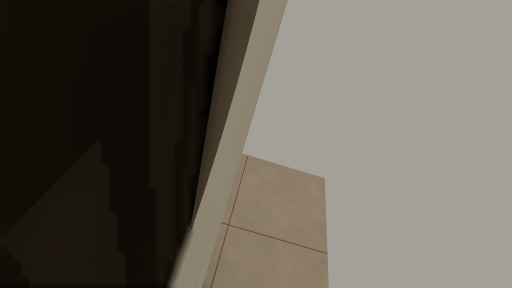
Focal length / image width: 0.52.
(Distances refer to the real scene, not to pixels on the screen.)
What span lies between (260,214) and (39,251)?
117.7 cm

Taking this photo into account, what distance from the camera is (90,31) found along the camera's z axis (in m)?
0.09

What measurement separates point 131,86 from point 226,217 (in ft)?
3.64

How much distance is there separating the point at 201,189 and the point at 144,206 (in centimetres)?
28.6

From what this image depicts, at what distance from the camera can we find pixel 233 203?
4.088ft

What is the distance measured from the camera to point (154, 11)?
0.436 feet

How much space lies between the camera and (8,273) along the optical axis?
0.09m

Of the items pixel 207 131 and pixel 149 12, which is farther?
pixel 207 131

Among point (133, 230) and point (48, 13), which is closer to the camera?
point (48, 13)

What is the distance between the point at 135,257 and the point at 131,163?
113 millimetres

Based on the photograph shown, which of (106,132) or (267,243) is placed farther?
(267,243)

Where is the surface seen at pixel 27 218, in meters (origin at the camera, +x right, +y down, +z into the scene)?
(-0.075, 0.025, 0.089)

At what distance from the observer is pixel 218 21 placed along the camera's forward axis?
0.890 ft

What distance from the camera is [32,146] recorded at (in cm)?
8.2

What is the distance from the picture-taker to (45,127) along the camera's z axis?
0.09 meters

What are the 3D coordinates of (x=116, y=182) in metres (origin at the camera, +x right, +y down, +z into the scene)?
(-0.077, 0.021, 0.149)

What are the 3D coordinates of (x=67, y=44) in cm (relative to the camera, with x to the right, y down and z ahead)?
(-5.8, -3.1, 8.4)

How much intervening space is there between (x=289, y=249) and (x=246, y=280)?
23.2cm

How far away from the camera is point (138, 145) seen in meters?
0.16

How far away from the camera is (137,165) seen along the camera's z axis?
0.563 ft

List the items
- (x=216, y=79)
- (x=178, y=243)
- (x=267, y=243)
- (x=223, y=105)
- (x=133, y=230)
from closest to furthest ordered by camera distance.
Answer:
(x=133, y=230) → (x=216, y=79) → (x=223, y=105) → (x=178, y=243) → (x=267, y=243)

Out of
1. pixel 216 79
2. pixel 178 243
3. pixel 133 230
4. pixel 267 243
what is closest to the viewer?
pixel 133 230

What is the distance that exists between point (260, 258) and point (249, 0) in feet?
3.32
